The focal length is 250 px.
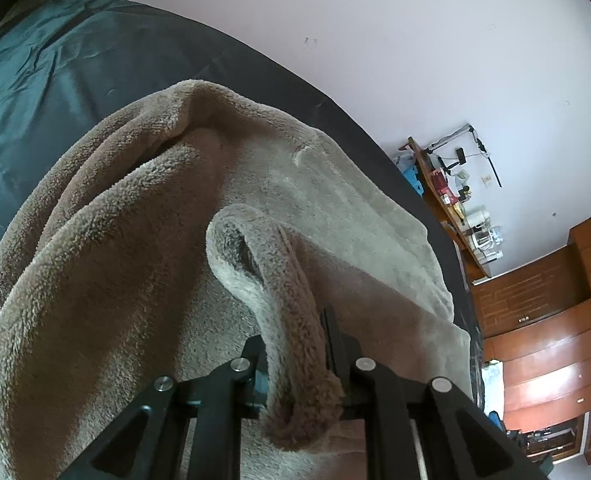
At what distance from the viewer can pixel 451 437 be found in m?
0.040

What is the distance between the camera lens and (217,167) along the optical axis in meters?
0.149

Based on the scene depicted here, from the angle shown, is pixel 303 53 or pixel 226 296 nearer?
pixel 226 296

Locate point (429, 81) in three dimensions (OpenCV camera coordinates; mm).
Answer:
(805, -981, 1165)

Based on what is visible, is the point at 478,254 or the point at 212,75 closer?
the point at 212,75

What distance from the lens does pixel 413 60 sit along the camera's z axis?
1.085 metres

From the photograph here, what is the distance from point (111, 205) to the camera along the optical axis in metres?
0.080

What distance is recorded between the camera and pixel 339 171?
9.15 inches

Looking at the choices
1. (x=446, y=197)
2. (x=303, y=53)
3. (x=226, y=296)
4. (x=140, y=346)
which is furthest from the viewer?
(x=446, y=197)

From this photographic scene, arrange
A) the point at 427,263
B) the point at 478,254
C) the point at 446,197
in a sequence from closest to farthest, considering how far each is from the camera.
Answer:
the point at 427,263, the point at 446,197, the point at 478,254

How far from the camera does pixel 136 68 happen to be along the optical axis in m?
0.149

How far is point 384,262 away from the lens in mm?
243

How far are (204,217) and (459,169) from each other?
210.3cm

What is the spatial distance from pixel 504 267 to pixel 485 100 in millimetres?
2769

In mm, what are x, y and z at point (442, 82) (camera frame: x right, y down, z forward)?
(889, -984, 1150)

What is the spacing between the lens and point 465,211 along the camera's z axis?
201.0cm

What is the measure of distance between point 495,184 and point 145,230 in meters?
2.485

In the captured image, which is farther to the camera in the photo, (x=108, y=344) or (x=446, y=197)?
(x=446, y=197)

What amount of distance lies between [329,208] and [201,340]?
15.1 cm

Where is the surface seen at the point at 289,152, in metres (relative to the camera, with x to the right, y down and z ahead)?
(-0.005, -0.073, 0.203)

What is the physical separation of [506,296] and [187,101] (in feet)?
13.489

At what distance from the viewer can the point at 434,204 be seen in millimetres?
1507
